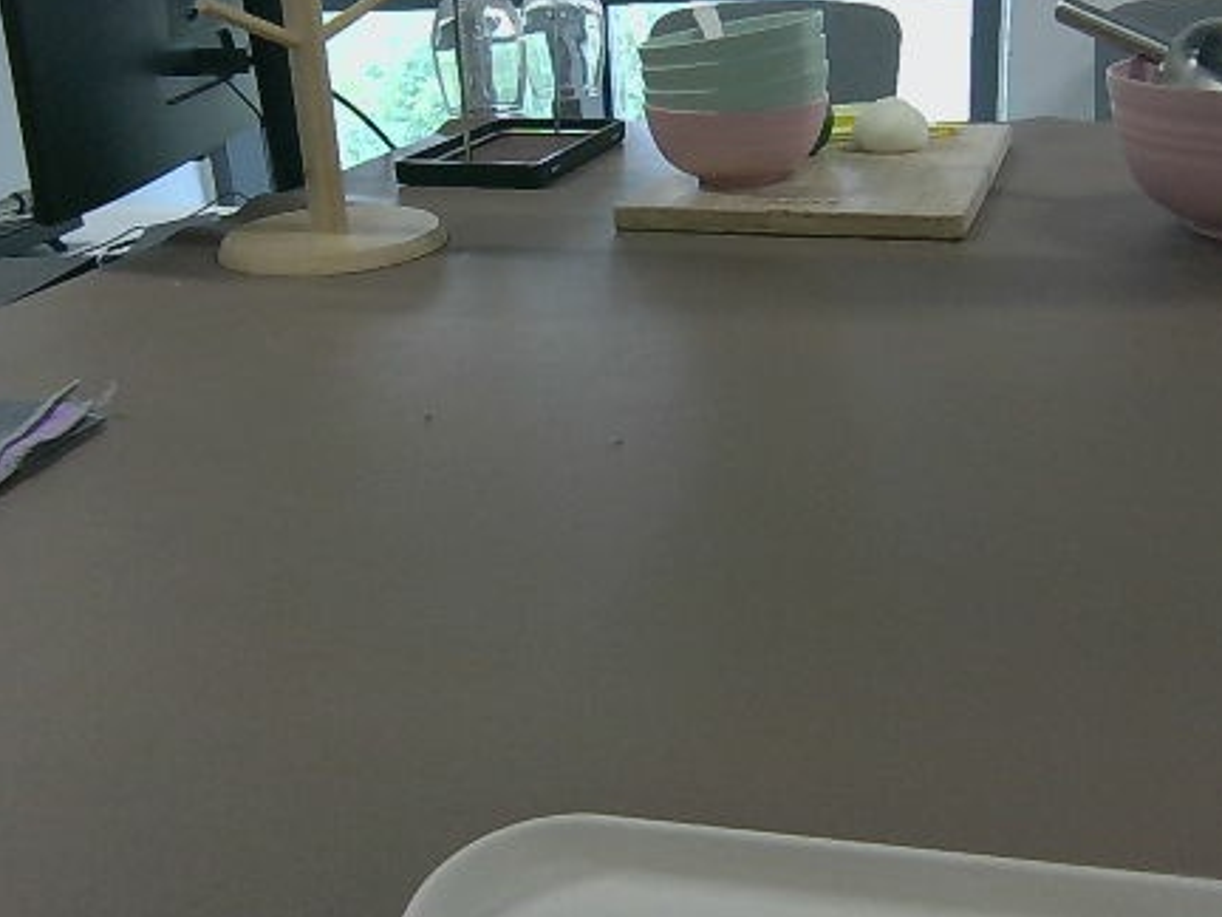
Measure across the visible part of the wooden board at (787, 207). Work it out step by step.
Real size ≈ 25.5 cm
Edge pixels: (639, 229), (994, 178)
Size in the image = √((994 − 639)² + (229 − 178)²) = 359 px
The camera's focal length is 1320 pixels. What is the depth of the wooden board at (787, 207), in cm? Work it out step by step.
Distance = focal length × real size ÷ size in the image = 1320 × 25.5 ÷ 359 = 93.8 cm
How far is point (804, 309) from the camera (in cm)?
70.5
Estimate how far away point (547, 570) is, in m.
0.447
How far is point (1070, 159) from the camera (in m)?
1.043
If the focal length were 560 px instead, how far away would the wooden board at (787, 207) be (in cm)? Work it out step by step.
Distance = focal length × real size ÷ size in the image = 560 × 25.5 ÷ 359 = 39.8 cm
